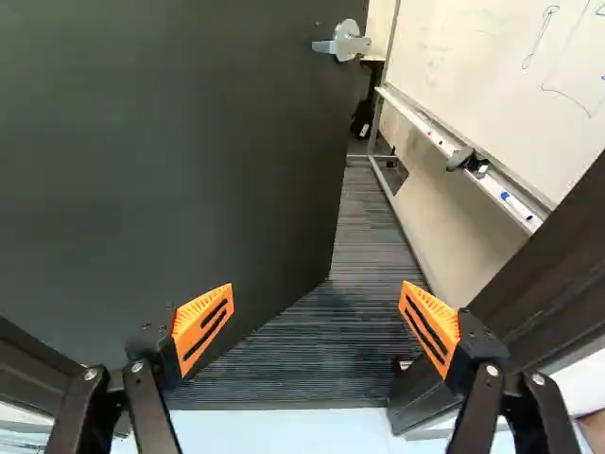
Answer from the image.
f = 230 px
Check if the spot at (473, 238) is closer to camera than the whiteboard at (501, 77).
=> no
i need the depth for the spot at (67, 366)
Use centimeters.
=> Roughly 54.7 cm from the viewpoint.
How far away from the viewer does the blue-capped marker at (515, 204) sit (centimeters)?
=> 63.3 cm from the camera.
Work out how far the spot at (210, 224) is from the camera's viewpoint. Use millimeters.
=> Maybe 560 mm.
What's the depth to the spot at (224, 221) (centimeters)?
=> Estimated at 58.6 cm.
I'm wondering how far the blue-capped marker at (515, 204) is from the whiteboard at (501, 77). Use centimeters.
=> Around 41.8 cm.
